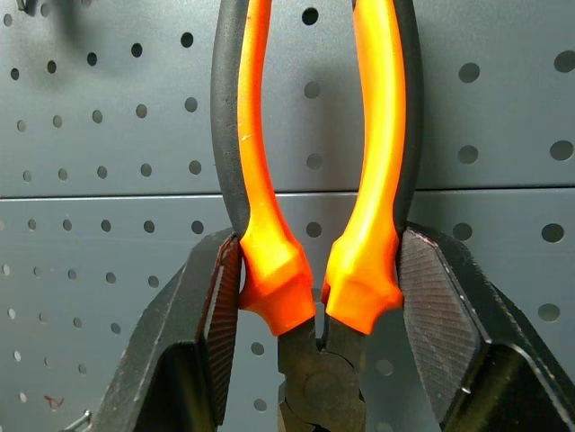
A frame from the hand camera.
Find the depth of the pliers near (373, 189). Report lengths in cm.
About 8.3 centimeters.
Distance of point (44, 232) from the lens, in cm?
About 18.4 centimeters.
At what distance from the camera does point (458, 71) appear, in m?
About 0.111 meters.
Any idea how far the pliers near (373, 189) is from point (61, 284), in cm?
About 17.8 centimeters.
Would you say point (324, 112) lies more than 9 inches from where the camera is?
No.
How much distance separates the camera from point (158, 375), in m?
About 0.056 meters.
